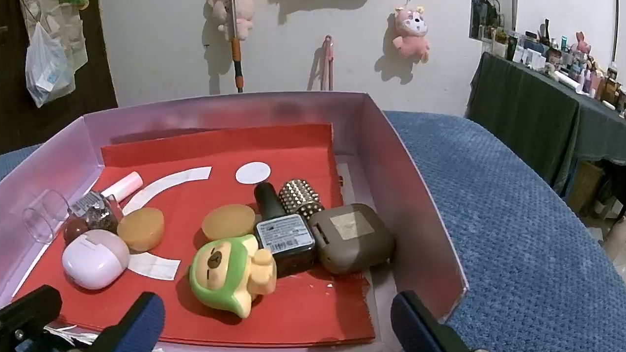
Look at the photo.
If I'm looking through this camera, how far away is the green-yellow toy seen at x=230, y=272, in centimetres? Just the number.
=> 14.8
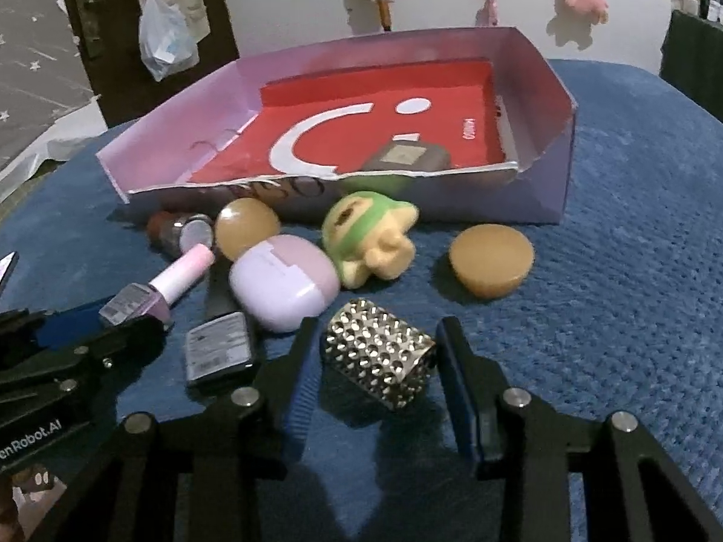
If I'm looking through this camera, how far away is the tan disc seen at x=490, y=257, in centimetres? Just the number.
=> 15.7
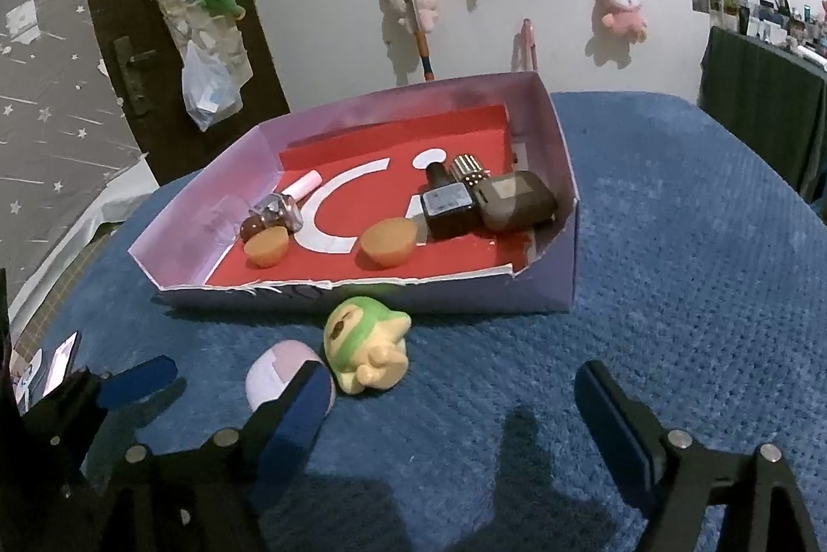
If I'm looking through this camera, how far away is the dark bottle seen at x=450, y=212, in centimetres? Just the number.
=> 22.3
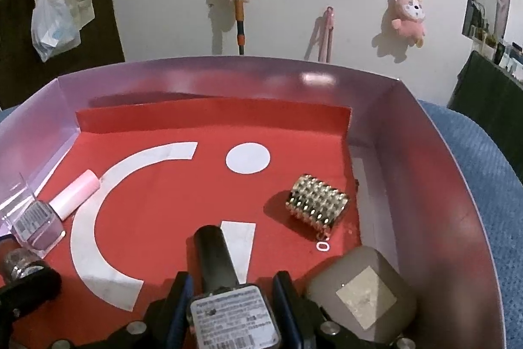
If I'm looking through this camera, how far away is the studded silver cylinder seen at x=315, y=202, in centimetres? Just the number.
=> 13.2
